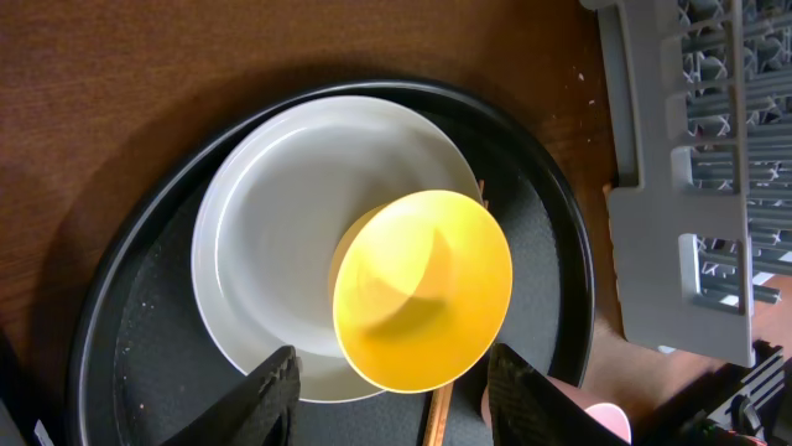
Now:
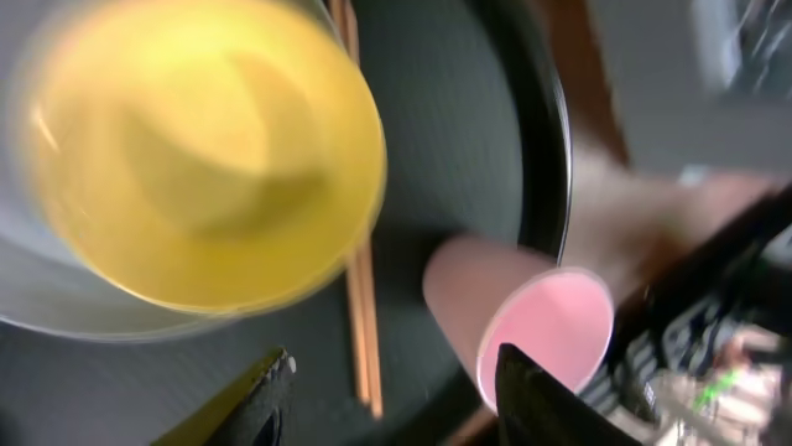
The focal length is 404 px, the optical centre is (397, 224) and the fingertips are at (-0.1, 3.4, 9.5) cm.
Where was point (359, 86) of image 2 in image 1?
[499, 241]
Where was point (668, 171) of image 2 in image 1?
[652, 343]
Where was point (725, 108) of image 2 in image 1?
[695, 310]
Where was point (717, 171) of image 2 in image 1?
[680, 349]
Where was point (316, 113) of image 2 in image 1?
[453, 263]
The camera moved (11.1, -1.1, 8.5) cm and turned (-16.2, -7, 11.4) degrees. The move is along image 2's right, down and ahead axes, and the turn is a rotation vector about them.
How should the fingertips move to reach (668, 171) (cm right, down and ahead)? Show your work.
Match in image 1: (652, 343)
Lens distortion: small
With the camera's turn undone = (652, 343) rotated by (16.2, 7, -11.4) degrees = (728, 171)
Parallax in x = 728 - 668 = 60 px
Pixels from centre = 728 - 397 = 331 px
Depth = (focal length * move right - pixels from centre * move ahead) / parallax = (404 * 11.1 - 331 * 8.5) / 60 = (4484.4 - 2813.5) / 60 = 1670.9 / 60 = 27.8 cm
Right of the camera ≈ 19.0 cm
Down from the camera ≈ -3.7 cm
Offset = (right, down, depth) - fingertips = (19.0, -3.7, 27.8) - (-0.1, 3.4, 9.5) = (19.1, -7.1, 18.3) cm
Between the fingers? no
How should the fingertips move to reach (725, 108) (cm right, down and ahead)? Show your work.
Match in image 1: (695, 310)
Lens distortion: small
With the camera's turn undone = (695, 310) rotated by (16.2, 7, -11.4) degrees = (780, 126)
Parallax in x = 780 - 725 = 55 px
Pixels from centre = 780 - 397 = 383 px
Depth = (focal length * move right - pixels from centre * move ahead) / parallax = (404 * 11.1 - 383 * 8.5) / 55 = (4484.4 - 3255.5) / 55 = 1228.9 / 55 = 22.3 cm
Right of the camera ≈ 18.5 cm
Down from the camera ≈ -6.5 cm
Offset = (right, down, depth) - fingertips = (18.5, -6.5, 22.3) - (-0.1, 3.4, 9.5) = (18.6, -9.9, 12.8) cm
Between the fingers? no
